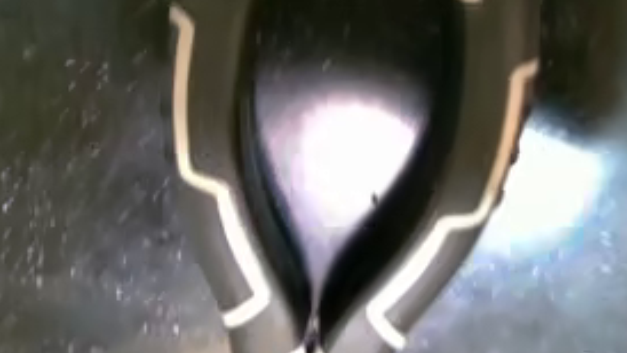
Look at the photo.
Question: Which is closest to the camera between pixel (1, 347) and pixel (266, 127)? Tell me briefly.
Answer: Going with pixel (266, 127).

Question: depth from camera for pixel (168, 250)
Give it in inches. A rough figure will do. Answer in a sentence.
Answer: The camera is 6 inches from pixel (168, 250).

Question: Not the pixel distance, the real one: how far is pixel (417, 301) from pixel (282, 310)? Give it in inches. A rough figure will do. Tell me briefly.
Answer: Roughly 1 inch.

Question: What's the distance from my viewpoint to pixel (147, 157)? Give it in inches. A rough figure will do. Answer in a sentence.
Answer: Pixel (147, 157) sits about 5 inches away.

